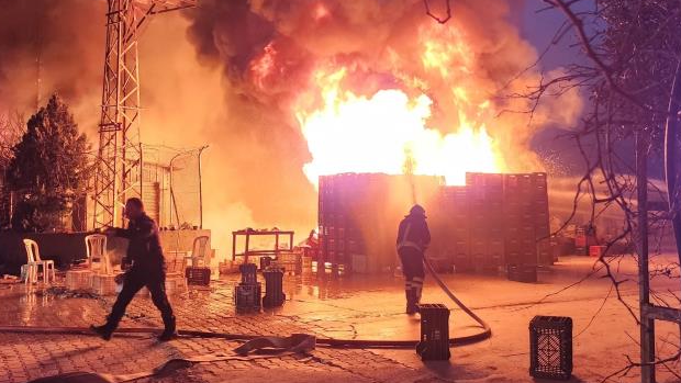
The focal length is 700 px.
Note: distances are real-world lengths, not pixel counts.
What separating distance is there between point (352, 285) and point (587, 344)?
6.87 metres

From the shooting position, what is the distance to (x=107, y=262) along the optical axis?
43.8ft

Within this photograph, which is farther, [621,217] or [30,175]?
[621,217]

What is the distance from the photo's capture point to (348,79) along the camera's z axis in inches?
978

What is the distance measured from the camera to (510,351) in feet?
25.6

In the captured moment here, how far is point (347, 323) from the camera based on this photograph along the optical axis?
9.80 metres

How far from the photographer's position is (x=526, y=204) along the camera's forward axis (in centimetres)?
1735

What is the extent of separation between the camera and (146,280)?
8.56 meters

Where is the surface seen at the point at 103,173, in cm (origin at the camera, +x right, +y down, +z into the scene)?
(-675, -51, 1991)

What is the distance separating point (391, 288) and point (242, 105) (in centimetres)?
2387

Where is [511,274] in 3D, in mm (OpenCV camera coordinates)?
(3795, 1842, 15556)

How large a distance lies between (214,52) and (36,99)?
28.0 ft

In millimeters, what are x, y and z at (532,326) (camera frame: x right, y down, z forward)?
(1784, 1251, 6542)

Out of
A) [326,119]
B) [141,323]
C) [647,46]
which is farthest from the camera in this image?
[326,119]

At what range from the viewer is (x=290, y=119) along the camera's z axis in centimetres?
2788

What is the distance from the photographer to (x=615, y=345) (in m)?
8.10

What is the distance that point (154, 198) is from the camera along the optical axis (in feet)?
68.1

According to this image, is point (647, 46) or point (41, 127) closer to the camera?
point (647, 46)

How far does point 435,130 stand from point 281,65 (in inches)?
281

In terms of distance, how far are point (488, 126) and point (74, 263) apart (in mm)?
13660

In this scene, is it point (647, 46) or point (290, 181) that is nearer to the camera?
point (647, 46)

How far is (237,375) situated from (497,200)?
11.7 m

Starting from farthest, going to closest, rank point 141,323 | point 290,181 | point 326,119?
point 290,181 > point 326,119 > point 141,323
